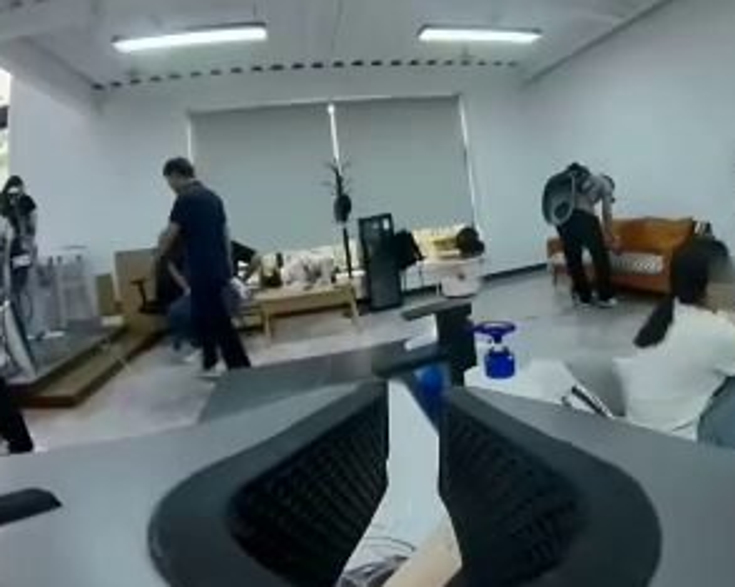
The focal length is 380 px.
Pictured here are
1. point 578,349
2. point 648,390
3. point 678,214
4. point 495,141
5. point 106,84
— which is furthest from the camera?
point 495,141

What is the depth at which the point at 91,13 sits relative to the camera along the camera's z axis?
6.337ft

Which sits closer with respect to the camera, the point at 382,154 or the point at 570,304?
the point at 570,304

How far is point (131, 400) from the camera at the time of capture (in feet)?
8.60

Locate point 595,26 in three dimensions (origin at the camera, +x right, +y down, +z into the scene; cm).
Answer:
(238.7, -270.8, 283.5)

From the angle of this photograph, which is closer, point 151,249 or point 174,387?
point 174,387

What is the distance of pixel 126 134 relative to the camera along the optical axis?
3800 mm

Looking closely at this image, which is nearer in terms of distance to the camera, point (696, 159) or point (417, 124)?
point (696, 159)

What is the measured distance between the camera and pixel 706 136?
89.06 inches

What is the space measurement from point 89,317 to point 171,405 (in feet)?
7.32

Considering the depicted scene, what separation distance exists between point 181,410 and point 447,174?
389.8 centimetres

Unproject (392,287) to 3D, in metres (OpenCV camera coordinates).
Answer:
(0.275, -0.063, 4.201)

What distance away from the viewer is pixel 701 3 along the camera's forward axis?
1.80 metres

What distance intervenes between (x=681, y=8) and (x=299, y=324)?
4.94 metres

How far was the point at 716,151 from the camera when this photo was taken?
2221 mm

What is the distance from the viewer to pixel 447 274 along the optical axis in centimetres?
441.9

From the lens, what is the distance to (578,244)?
2910 mm

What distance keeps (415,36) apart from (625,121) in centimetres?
245.1

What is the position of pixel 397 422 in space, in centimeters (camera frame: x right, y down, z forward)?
(4.9, 22.3, 65.4)

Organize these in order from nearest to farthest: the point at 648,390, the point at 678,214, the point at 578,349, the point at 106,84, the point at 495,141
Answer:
the point at 648,390
the point at 578,349
the point at 678,214
the point at 106,84
the point at 495,141

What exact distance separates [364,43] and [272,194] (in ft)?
6.70

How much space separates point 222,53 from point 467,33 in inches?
98.94

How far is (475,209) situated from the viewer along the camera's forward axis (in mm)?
4727
